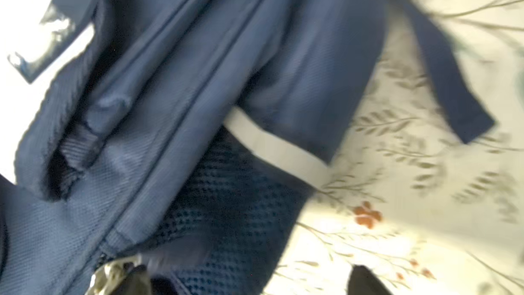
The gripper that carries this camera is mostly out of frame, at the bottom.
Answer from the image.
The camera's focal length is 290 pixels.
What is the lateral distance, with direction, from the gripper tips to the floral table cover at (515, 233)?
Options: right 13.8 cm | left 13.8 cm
right 13.8 cm
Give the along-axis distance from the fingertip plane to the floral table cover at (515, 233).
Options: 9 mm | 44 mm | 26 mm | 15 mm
44 mm
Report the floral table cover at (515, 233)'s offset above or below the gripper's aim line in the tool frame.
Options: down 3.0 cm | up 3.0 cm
down 3.0 cm
